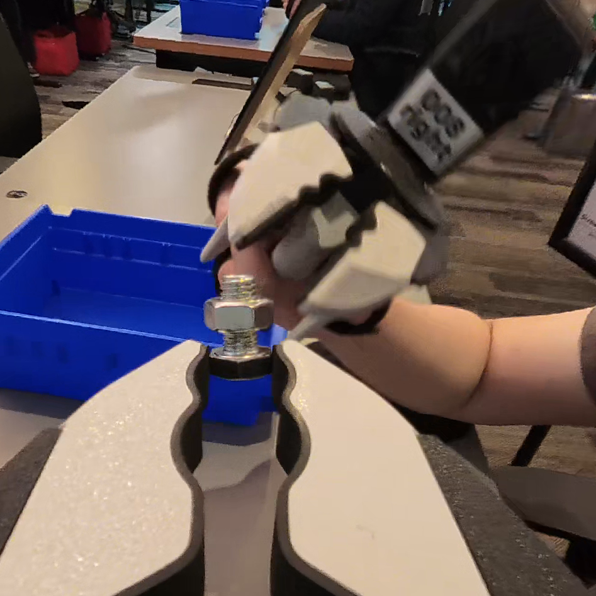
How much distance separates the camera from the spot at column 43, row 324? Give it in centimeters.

40.2 centimeters from the camera.

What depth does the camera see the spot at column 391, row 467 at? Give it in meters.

Its depth is about 0.086 meters.

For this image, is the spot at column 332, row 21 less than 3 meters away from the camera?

yes

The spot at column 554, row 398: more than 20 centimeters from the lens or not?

yes

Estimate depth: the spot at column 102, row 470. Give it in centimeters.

Depth: 7.9 centimeters.

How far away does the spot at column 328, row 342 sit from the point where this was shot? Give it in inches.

15.4 inches.

